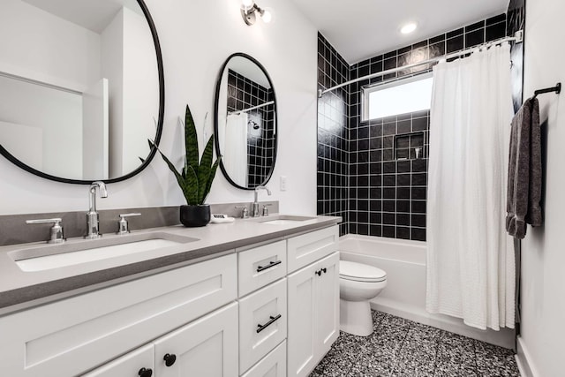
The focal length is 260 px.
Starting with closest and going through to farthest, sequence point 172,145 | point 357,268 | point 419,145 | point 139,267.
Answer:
1. point 139,267
2. point 172,145
3. point 357,268
4. point 419,145

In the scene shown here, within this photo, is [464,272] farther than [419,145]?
No

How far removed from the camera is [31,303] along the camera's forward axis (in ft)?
1.61

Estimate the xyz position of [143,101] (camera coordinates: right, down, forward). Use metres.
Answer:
(-0.64, -0.40, 1.19)

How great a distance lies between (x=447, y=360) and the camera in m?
1.60

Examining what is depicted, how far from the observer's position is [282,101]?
207cm

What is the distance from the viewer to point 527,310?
1487mm

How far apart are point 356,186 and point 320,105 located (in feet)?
3.46

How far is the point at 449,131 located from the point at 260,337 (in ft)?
6.31

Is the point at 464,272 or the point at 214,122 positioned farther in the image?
the point at 464,272

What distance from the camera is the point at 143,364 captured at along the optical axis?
25.6 inches

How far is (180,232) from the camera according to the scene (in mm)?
1084

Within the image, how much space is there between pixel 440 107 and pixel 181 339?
2.22m

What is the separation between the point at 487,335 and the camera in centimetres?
181

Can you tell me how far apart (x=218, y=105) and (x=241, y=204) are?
0.63 m

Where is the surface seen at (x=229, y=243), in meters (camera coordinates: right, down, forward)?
(-0.18, 0.18, 0.87)

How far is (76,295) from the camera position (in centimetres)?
55

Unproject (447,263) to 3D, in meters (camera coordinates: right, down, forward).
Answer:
(1.22, 0.55, 1.91)

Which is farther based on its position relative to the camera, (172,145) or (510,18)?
(510,18)

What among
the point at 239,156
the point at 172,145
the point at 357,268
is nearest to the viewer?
the point at 172,145

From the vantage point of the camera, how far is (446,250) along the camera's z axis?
6.26 feet

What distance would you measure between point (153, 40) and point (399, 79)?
2.50 meters

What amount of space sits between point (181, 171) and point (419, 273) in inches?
78.0
